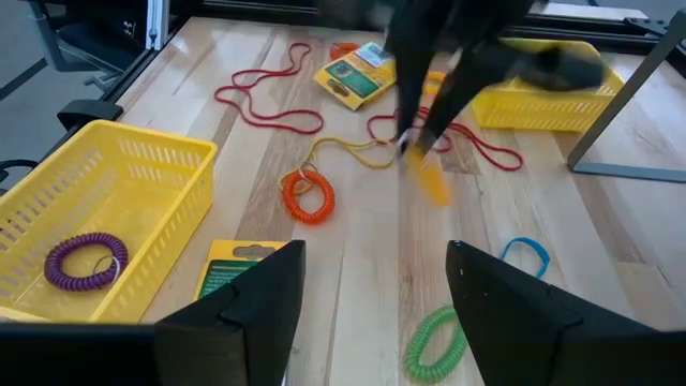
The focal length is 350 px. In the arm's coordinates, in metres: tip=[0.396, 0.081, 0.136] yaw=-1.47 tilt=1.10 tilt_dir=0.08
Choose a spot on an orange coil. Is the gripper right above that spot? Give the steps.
Orange coil: pixel (309, 197)
Where the gripper would land: (350, 382)
Gap right in the picture ≈ -0.037 m
Gap up in the picture ≈ 0.149 m
Picture right, in the arm's axes = (cos(yaw), sin(yaw)) = (cos(-1.47), sin(-1.47)) = (0.101, -0.995)
Picture up, in the arm's axes = (-sin(yaw), cos(yaw)) = (0.995, 0.101)
Move = gap right × picture right + gap up × picture up = -0.037 × (0.101, -0.995) + 0.149 × (0.995, 0.101) = (0.145, 0.052) m
Goal = tip + move = (0.396, 0.081) + (0.145, 0.052) = (0.541, 0.133) m
Length of the move = √(0.145² + 0.052²) = 0.154 m
Lined up (within 0.02 m)? 0.154 ≥ 0.02, so no
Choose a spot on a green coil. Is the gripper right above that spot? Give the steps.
Green coil: pixel (435, 338)
Where the gripper would land: (350, 382)
Gap right in the picture ≈ 0.058 m
Gap up in the picture ≈ 0.028 m
Picture right, in the arm's axes = (cos(yaw), sin(yaw)) = (cos(-1.47), sin(-1.47)) = (0.101, -0.995)
Picture up, in the arm's axes = (-sin(yaw), cos(yaw)) = (0.995, 0.101)
Move = gap right × picture right + gap up × picture up = 0.058 × (0.101, -0.995) + 0.028 × (0.995, 0.101) = (0.034, -0.055) m
Goal = tip + move = (0.396, 0.081) + (0.034, -0.055) = (0.430, 0.026) m
Length of the move = √(0.034² + (-0.055)²) = 0.065 m
Lined up (within 0.02 m)? 0.065 ≥ 0.02, so no
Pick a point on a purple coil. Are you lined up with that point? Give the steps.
Purple coil: pixel (87, 258)
Where the gripper would land: (350, 382)
Gap right in the picture ≈ -0.200 m
Gap up in the picture ≈ 0.079 m
Picture right, in the arm's axes = (cos(yaw), sin(yaw)) = (cos(-1.47), sin(-1.47)) = (0.101, -0.995)
Picture up, in the arm's axes = (-sin(yaw), cos(yaw)) = (0.995, 0.101)
Move = gap right × picture right + gap up × picture up = -0.200 × (0.101, -0.995) + 0.079 × (0.995, 0.101) = (0.058, 0.207) m
Goal = tip + move = (0.396, 0.081) + (0.058, 0.207) = (0.454, 0.288) m
Length of the move = √(0.058² + 0.207²) = 0.215 m
Lined up (within 0.02 m)? 0.215 ≥ 0.02, so no
